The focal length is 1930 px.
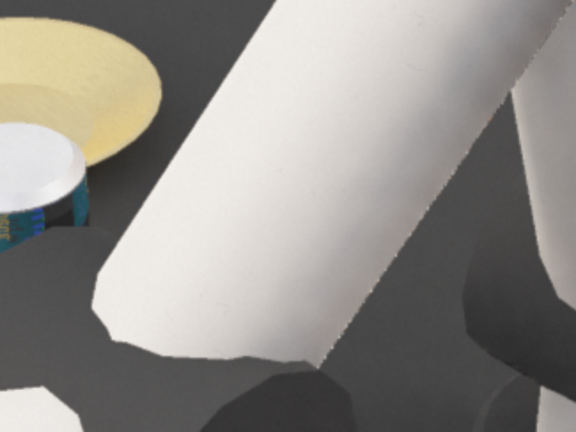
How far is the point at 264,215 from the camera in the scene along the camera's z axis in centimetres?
49.8

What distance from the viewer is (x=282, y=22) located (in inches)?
19.80

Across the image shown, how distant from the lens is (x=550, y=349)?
636mm

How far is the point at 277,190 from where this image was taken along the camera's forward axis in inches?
19.55

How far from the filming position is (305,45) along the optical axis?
49.4 centimetres

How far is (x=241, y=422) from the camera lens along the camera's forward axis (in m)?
0.50

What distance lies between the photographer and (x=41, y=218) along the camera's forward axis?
650 millimetres

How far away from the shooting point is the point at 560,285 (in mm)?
623

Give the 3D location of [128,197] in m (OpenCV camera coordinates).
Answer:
(-0.073, -0.008, 0.880)

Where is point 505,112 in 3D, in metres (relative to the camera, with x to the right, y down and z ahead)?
(0.106, -0.050, 0.940)

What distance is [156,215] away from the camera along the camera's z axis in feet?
1.70
